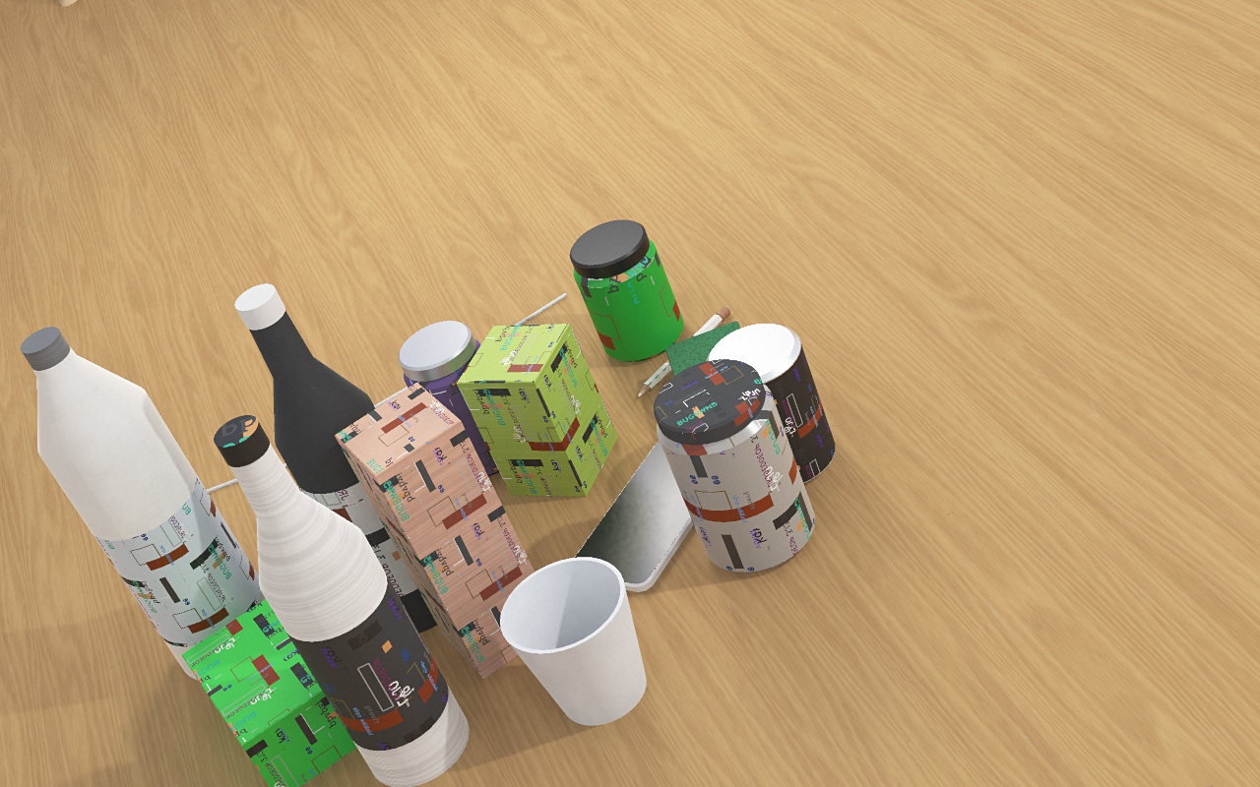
What's the distance from my viewpoint to the jar at (733,465) (cm)? A rough figure will do. Spell it out.

One hundred twenty-nine centimetres

what is distance of the bottle at (138,496) to the camera
(Unit: cm) A rough figure will do. Spell it out.

One hundred thirty-five centimetres

i need the depth for the box at (270,698)
(Unit: cm) A rough figure will do. Spell it out.

One hundred thirty-two centimetres

Tell me how far into the scene point (103,262) sits, measured from the camera. (Unit: cm) A rough figure will do. Spell it out.

Two hundred ten centimetres

what depth is point (540,362) at
(Unit: cm) A rough figure will do. Spell it out.

One hundred forty-three centimetres

